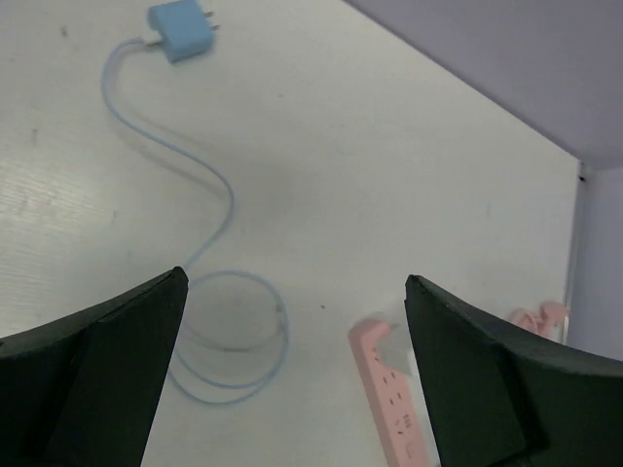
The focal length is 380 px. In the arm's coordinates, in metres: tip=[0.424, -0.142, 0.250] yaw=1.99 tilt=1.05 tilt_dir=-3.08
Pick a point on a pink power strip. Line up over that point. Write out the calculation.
Pink power strip: pixel (385, 384)
Going straight down, the gripper lands at: (172, 268)
Offset right in the image ~ 0.236 m
Offset up in the image ~ -0.133 m
Image right, in the arm's axes = (cos(yaw), sin(yaw)) = (cos(1.99), sin(1.99)) = (-0.407, 0.913)
Image up, in the arm's axes = (-sin(yaw), cos(yaw)) = (-0.913, -0.407)
Move = offset right * image right + offset up * image up = 0.236 * (-0.407, 0.913) + (-0.133) * (-0.913, -0.407) = (0.025, 0.270) m
Target = tip + move = (0.424, -0.142) + (0.025, 0.270) = (0.449, 0.128) m
Length of the move = sqrt(0.025**2 + 0.270**2) = 0.271 m
Lined up before moving (within 0.02 m)? 0.271 >= 0.02, so no
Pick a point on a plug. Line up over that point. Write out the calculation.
Plug: pixel (182, 24)
Going straight down, the gripper lands at: (172, 268)
Offset right in the image ~ -0.007 m (measured parallel to the ground, though from here the point appears right of the landing spot)
Offset up in the image ~ 0.212 m
Image right, in the arm's axes = (cos(yaw), sin(yaw)) = (cos(1.99), sin(1.99)) = (-0.407, 0.913)
Image up, in the arm's axes = (-sin(yaw), cos(yaw)) = (-0.913, -0.407)
Move = offset right * image right + offset up * image up = -0.007 * (-0.407, 0.913) + 0.212 * (-0.913, -0.407) = (-0.191, -0.093) m
Target = tip + move = (0.424, -0.142) + (-0.191, -0.093) = (0.233, -0.235) m
Length of the move = sqrt((-0.191)**2 + (-0.093)**2) = 0.212 m
Lined up before moving (within 0.02 m)? 0.212 >= 0.02, so no
